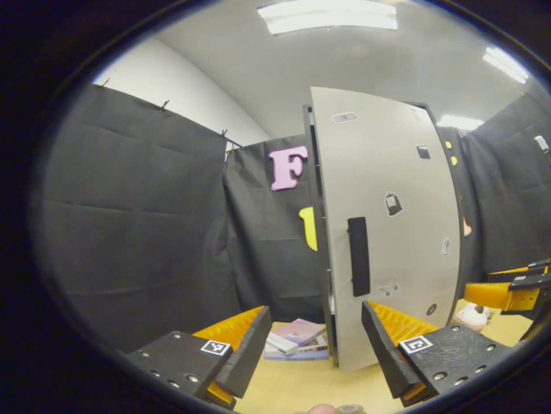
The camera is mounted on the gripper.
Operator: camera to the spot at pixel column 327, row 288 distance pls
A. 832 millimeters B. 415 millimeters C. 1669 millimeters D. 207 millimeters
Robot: B
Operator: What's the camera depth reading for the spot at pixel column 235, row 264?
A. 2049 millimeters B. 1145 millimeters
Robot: B
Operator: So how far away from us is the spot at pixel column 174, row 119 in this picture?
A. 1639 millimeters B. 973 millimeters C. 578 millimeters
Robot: B
